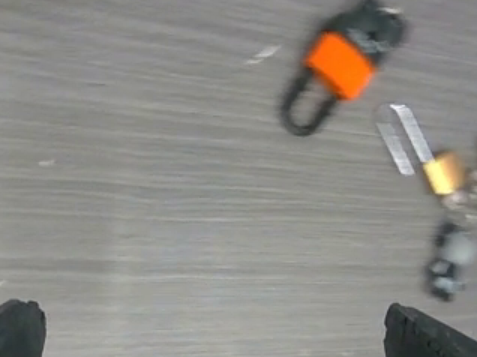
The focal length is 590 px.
Side to side, the width of the padlock @ (353, 44) is about 45 mm.
From where the picture was taken, the padlock @ (353, 44) is about 393 mm away.
